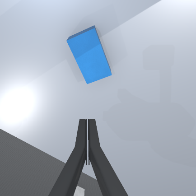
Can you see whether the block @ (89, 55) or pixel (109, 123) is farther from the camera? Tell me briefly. It's pixel (109, 123).
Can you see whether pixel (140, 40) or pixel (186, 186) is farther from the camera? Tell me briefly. It's pixel (186, 186).
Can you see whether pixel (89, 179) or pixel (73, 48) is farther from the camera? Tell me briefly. It's pixel (89, 179).
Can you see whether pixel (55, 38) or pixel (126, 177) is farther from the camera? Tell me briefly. It's pixel (126, 177).
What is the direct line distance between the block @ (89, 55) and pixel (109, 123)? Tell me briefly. My estimate is 16.0 cm.
